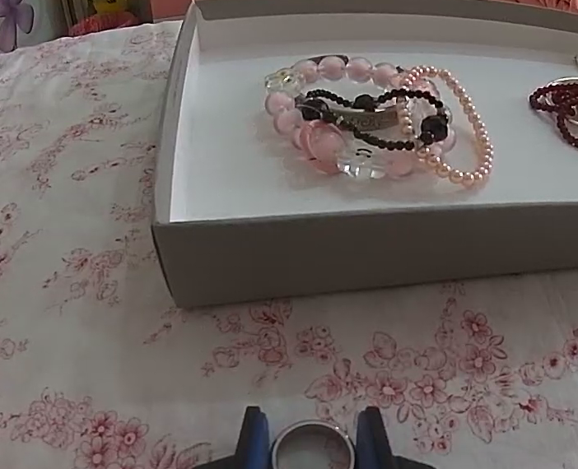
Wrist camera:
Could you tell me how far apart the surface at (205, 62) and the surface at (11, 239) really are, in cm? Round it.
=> 15 cm
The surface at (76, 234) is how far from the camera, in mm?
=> 181 mm
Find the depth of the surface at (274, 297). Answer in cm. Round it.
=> 15 cm
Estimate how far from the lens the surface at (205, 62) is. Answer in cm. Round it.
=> 28 cm
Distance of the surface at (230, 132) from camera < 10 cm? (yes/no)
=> No
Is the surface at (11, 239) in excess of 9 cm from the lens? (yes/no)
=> Yes
